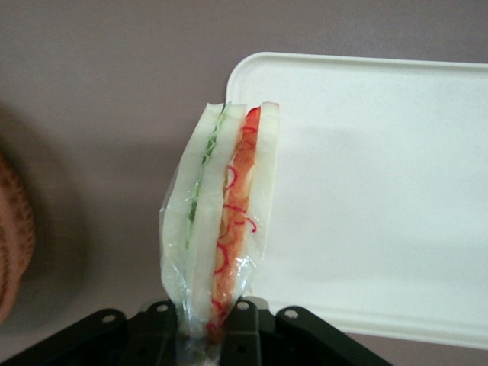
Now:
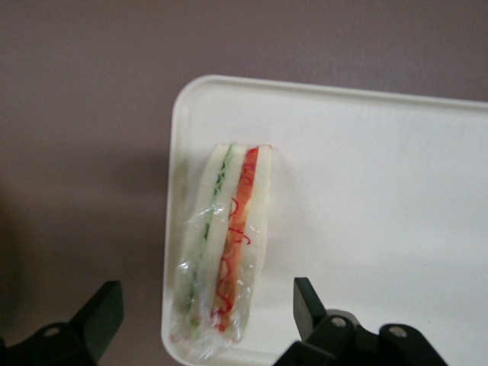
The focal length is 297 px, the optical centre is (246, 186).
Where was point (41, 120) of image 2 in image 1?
[107, 102]
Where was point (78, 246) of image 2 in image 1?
[143, 214]
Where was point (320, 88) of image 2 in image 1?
[361, 60]
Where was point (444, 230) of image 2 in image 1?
[477, 186]
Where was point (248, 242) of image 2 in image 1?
moved
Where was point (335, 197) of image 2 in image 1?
[375, 159]
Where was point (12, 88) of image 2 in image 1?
[81, 74]
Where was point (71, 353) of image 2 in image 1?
on the gripper
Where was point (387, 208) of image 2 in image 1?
[423, 168]
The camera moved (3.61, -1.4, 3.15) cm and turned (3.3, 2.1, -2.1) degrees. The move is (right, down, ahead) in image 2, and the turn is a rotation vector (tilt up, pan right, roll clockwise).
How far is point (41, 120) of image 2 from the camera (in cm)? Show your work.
Match in image 1: (107, 102)
Lens distortion: small
With the camera's turn undone = (107, 102) rotated by (-3.3, -2.1, 2.1) degrees = (99, 114)
Shift in x = 99 − 41 = 58 px
Pixels from centre = 99 − 246 = -147 px
Depth = (focal length × move right − pixels from centre × move ahead) ÷ shift = (297 × 3.61 − (-147) × 3.15) ÷ 58 = (1072.17 − (-463.05)) ÷ 58 = 1535.22 ÷ 58 = 26.5 cm
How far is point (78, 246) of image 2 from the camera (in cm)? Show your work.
Match in image 1: (143, 214)
Lens distortion: small
With the camera's turn undone = (143, 214) rotated by (-3.3, -2.1, 2.1) degrees = (129, 228)
Shift in x = 129 − 78 = 51 px
Pixels from centre = 129 − 246 = -117 px
Depth = (focal length × move right − pixels from centre × move ahead) ÷ shift = (297 × 3.61 − (-117) × 3.15) ÷ 51 = (1072.17 − (-368.55)) ÷ 51 = 1440.72 ÷ 51 = 28.2 cm
